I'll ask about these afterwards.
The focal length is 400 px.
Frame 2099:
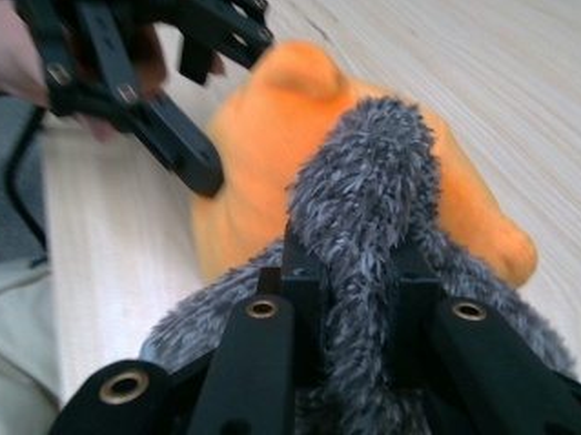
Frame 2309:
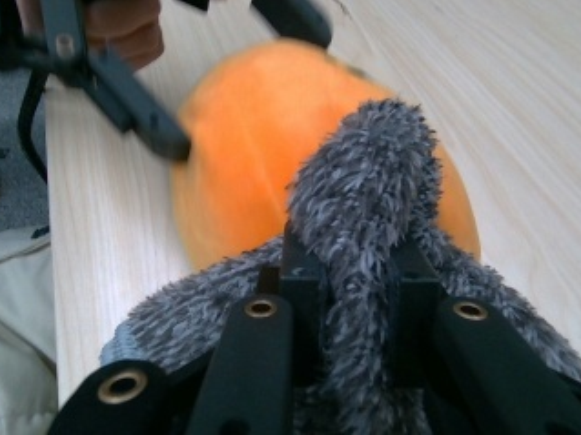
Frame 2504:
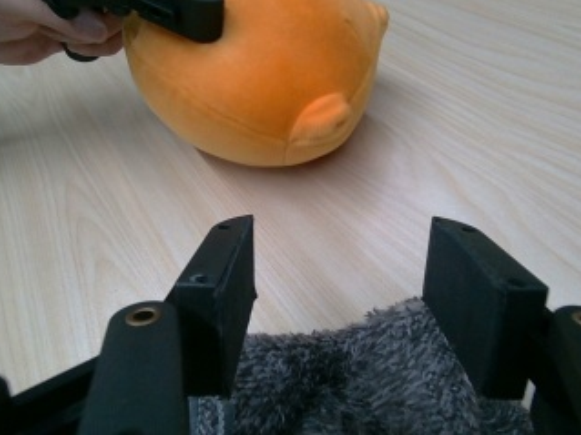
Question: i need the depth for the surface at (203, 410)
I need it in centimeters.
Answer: It's roughly 11.0 cm from the lens.

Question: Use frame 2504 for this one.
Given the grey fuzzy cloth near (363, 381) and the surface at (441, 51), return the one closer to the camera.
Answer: the grey fuzzy cloth near (363, 381)

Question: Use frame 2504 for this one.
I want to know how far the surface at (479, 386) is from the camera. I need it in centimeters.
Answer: Estimated at 7.5 cm.

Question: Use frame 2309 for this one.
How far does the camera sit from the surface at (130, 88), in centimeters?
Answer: Close to 12.9 cm.

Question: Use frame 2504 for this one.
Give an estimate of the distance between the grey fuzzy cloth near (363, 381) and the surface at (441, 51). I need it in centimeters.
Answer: roughly 25.5 cm

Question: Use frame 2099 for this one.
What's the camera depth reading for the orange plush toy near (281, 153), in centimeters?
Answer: I'd estimate 13.9 cm.

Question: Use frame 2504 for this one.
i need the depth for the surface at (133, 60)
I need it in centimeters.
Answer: 20.8 cm.

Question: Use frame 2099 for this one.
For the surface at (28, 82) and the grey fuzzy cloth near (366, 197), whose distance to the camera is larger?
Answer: I think the surface at (28, 82).

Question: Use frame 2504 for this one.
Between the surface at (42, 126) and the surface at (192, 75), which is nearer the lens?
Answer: the surface at (192, 75)

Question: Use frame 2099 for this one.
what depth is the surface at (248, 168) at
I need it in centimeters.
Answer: About 14.6 cm.

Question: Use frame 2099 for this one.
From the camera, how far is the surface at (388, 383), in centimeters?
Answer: 7.6 cm, roughly.

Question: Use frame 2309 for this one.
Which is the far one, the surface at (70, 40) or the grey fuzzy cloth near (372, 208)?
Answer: Farther: the surface at (70, 40)

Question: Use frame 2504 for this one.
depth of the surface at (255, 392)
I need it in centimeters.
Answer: Depth: 11.5 cm.

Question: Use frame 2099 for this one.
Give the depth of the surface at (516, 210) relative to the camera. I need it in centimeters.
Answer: Approximately 24.7 cm.

